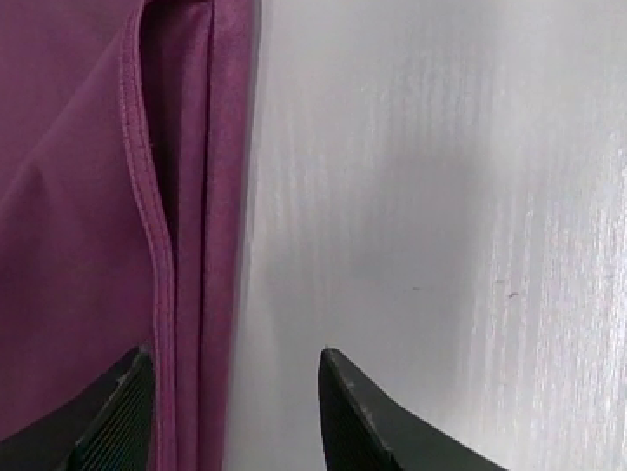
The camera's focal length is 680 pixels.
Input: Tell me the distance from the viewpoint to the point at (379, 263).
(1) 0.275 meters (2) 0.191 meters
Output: (2) 0.191 meters
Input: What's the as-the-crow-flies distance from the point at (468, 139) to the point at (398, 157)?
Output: 0.018 meters.
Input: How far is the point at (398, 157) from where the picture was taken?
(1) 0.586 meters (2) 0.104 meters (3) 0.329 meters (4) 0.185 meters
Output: (4) 0.185 meters
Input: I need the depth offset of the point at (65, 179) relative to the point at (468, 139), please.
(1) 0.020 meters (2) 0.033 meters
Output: (2) 0.033 meters
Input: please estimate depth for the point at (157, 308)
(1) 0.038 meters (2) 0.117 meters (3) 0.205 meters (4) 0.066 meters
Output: (3) 0.205 meters
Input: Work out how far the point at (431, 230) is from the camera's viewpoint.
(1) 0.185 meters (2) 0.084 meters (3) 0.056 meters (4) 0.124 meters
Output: (1) 0.185 meters
